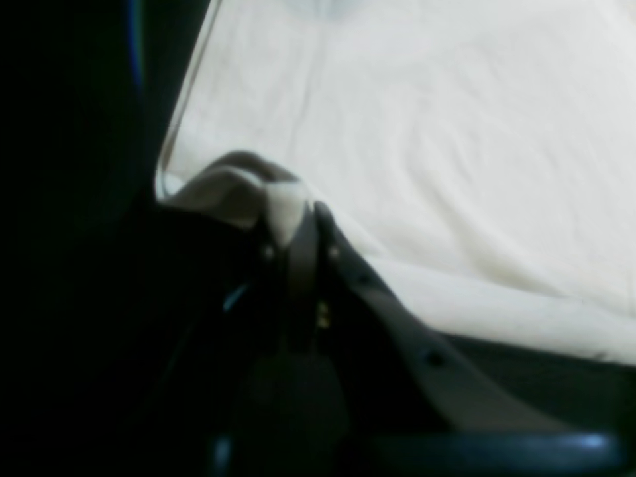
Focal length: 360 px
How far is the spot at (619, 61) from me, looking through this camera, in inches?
About 14 in.
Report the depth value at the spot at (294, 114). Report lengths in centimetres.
About 20 cm.
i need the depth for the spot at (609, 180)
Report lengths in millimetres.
About 330 mm.
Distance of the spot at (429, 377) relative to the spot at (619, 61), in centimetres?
About 44 cm.
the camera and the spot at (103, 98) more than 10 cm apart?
Yes.
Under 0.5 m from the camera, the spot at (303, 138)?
Yes.
